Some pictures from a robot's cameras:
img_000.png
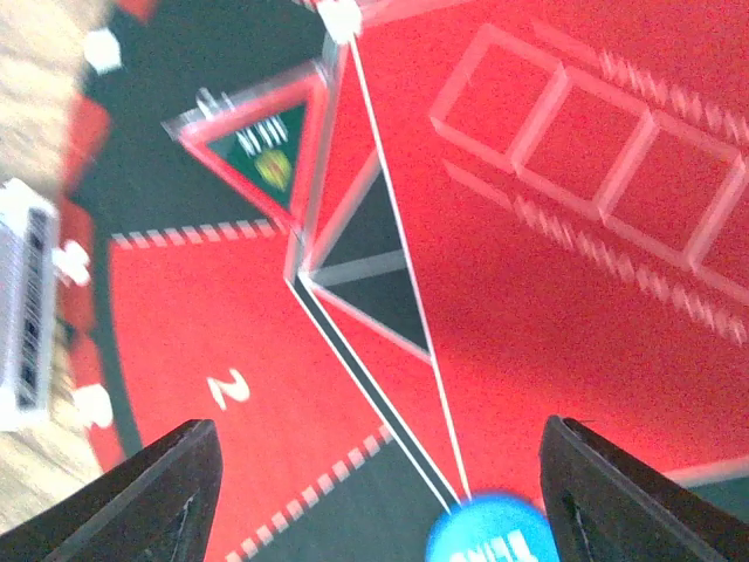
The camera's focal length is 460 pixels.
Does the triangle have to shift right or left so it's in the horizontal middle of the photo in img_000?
right
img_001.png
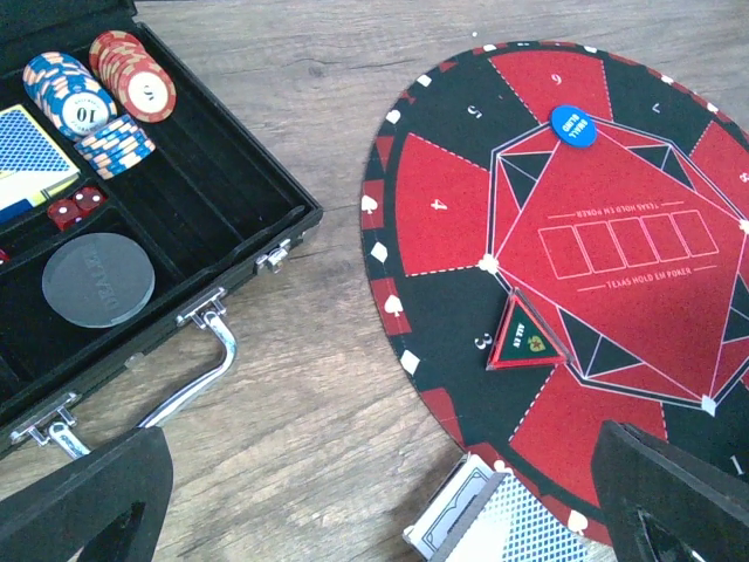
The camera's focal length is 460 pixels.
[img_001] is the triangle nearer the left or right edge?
right
